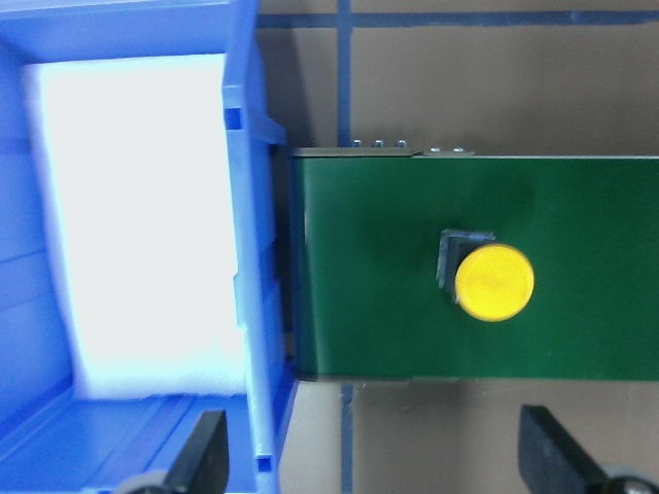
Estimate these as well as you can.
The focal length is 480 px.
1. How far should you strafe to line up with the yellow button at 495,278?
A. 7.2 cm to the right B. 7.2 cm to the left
A
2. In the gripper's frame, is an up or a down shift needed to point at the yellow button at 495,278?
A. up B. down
A
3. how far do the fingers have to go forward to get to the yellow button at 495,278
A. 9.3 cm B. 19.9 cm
A
